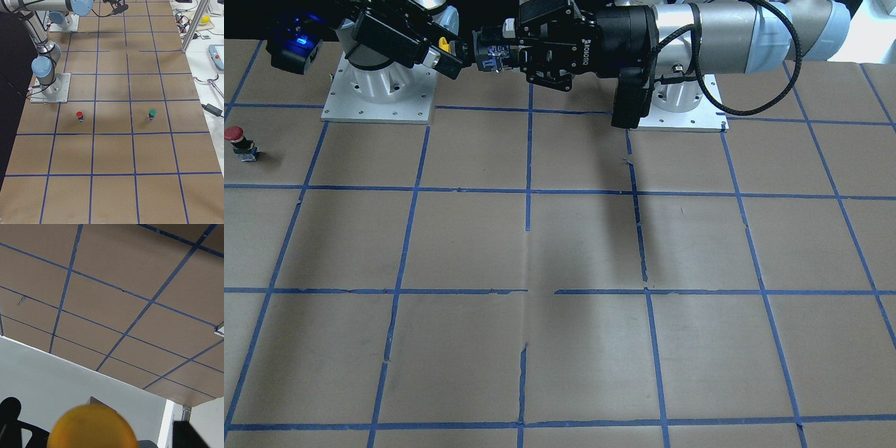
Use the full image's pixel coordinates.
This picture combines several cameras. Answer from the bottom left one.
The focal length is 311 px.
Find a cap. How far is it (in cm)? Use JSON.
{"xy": [92, 444], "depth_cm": 12.1}
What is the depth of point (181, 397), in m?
1.417
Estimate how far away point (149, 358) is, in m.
1.164
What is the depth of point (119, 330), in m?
1.053
